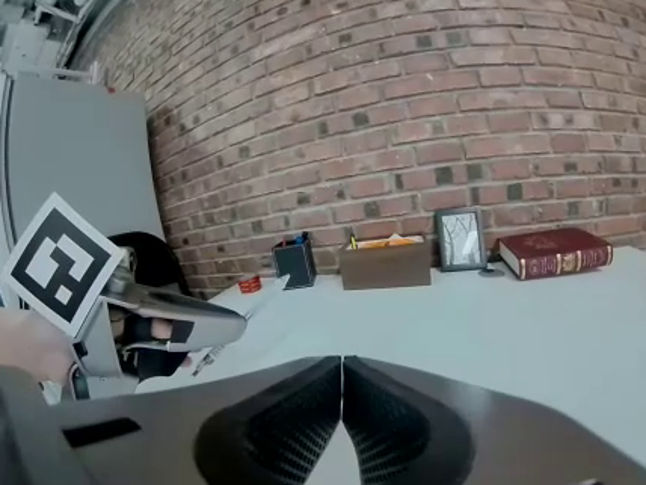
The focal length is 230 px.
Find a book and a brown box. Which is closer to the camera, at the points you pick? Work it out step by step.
Book: at (556, 253), depth ≈ 36.2 cm
Brown box: at (385, 263), depth ≈ 48.5 cm
Compare the depths: 36.2 < 48.5
Closer: book
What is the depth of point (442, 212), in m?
0.536
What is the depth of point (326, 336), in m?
0.361
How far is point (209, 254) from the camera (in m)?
0.780
